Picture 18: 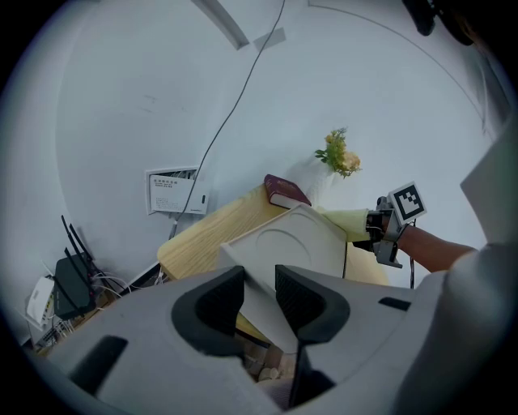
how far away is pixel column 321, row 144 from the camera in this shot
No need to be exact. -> Looks like 52 centimeters.
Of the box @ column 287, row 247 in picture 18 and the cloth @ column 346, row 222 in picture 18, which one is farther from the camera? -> Looks like the cloth.
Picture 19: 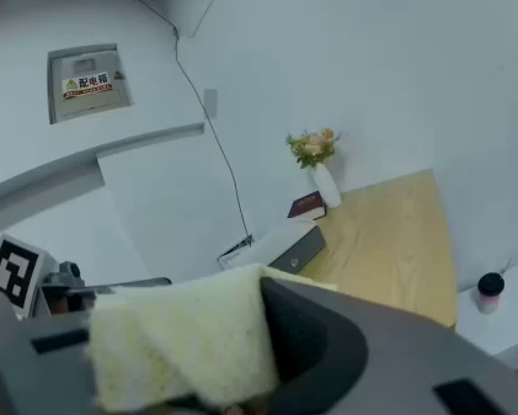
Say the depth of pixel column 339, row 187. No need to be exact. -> Maybe 81 centimeters.
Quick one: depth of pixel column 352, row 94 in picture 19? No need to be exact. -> Somewhere near 60 centimeters.
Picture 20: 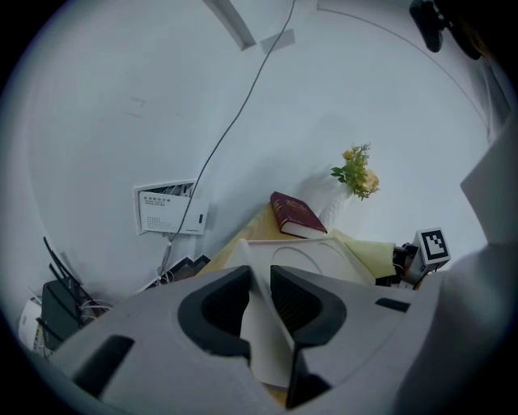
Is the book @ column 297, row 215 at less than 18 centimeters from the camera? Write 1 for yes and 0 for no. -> 0
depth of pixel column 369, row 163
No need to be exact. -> 41 centimeters or so.
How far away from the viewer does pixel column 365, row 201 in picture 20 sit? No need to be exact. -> Roughly 46 centimeters.
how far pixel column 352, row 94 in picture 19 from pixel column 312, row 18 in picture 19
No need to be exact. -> Close to 38 centimeters.
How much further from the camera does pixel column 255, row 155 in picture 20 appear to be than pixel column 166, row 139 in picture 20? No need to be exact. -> Estimated 21 centimeters.
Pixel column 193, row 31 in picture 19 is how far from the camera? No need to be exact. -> Approximately 92 centimeters.
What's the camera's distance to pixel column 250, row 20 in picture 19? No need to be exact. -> It's about 68 centimeters away.
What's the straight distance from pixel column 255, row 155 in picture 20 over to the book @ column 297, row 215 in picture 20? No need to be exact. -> They're about 37 centimeters apart.
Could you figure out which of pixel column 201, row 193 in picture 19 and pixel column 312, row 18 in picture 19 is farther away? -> I'd go with pixel column 201, row 193 in picture 19.
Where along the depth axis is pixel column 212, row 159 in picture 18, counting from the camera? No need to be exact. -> Around 71 centimeters.
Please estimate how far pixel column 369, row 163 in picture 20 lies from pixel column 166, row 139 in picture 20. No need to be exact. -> The distance is about 84 centimeters.
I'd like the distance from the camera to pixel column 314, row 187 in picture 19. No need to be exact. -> It's 90 centimeters away.
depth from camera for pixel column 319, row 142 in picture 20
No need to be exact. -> I'd estimate 47 centimeters.
